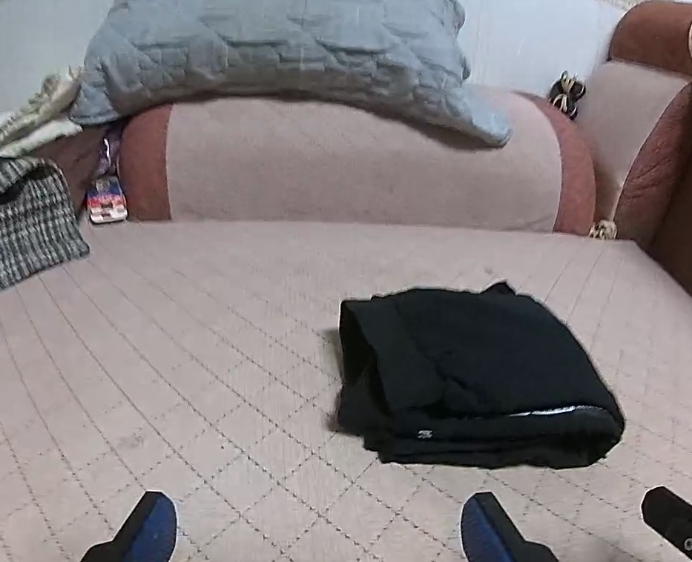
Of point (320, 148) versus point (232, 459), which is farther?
point (320, 148)

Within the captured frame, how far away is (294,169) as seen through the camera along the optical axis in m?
0.656

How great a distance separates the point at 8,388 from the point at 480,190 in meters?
0.661

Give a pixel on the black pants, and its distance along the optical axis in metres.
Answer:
(471,373), 0.284 metres

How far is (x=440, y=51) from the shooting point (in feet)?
1.973

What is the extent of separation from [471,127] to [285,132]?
27.0 cm

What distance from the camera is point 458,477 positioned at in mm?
272

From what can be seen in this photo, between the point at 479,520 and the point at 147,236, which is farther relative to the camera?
the point at 147,236

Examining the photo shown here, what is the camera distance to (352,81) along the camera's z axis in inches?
24.55

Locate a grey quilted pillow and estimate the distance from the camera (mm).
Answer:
(277, 40), 587 mm

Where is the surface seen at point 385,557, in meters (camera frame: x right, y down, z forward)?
(0.024, 0.149, 0.215)

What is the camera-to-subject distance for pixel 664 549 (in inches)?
8.33

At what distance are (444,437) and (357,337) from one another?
0.354 ft

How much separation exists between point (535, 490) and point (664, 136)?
721mm

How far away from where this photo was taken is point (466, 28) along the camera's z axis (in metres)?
0.838

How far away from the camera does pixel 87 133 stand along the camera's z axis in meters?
0.610

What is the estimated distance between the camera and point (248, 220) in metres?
0.675

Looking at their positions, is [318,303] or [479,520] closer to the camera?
[479,520]

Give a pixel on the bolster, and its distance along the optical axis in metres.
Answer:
(351, 166), 0.662 metres

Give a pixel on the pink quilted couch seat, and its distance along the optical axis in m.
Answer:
(190, 396), 0.319 m

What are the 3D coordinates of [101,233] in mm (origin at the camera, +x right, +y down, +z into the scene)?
(-347, -83, 593)
